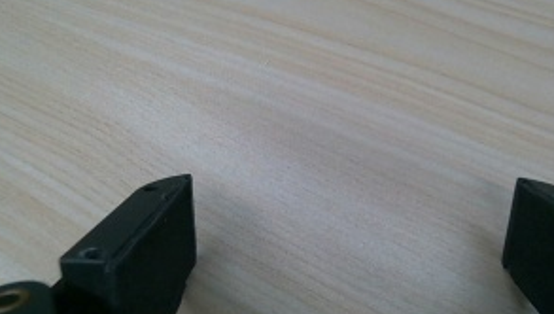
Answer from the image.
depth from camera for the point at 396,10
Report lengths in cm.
14.7 cm.
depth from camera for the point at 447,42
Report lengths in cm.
13.8 cm.
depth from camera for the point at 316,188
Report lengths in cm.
11.3 cm.
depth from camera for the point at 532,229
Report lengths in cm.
7.9 cm.
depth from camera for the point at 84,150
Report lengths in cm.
12.5 cm.
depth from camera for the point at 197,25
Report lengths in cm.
14.9 cm.
